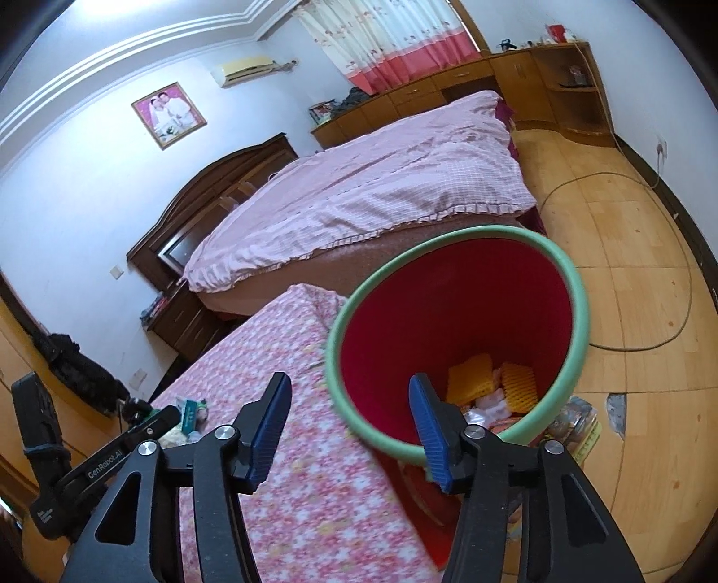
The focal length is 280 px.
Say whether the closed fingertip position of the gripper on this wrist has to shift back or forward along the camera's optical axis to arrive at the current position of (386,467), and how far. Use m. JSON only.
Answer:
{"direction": "forward", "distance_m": 0.071}

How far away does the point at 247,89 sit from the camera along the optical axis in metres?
2.26

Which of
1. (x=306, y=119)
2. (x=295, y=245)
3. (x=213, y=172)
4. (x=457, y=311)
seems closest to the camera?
(x=457, y=311)

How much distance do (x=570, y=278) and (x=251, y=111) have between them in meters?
3.29

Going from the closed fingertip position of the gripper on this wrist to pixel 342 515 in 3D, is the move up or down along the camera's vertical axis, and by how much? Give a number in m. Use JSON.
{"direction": "down", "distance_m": 0.120}

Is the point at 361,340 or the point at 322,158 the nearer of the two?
the point at 361,340

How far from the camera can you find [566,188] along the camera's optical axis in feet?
3.54

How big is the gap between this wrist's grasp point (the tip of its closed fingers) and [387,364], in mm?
219

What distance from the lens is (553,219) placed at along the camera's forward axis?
100.8 cm

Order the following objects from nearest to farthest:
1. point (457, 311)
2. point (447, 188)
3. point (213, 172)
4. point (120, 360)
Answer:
point (457, 311) → point (447, 188) → point (120, 360) → point (213, 172)

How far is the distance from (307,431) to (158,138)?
269.6 centimetres

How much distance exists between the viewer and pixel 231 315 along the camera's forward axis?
5.491 ft

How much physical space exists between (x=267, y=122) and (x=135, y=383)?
2910 mm

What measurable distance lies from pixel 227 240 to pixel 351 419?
172.2 cm

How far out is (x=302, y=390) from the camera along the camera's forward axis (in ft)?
0.92

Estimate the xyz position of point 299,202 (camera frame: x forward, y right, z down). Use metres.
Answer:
(1.344, -0.278, -0.536)

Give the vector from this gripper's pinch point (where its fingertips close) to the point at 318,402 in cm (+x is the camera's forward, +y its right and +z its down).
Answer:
(13.1, -3.5, 5.7)

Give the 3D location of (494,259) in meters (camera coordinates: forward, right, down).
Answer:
(0.278, 0.157, -0.052)

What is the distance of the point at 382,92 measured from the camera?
7.789 ft

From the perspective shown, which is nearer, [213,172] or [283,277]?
[283,277]

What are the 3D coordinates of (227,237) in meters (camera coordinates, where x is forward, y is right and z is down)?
(1.663, -0.830, -0.456)

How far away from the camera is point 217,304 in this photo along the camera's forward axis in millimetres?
1619

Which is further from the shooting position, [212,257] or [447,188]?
[212,257]

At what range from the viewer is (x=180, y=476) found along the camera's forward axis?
5.9cm

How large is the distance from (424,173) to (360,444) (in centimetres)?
66.0

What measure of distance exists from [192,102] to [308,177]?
5.527 ft

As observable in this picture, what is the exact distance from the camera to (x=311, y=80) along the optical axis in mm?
2680
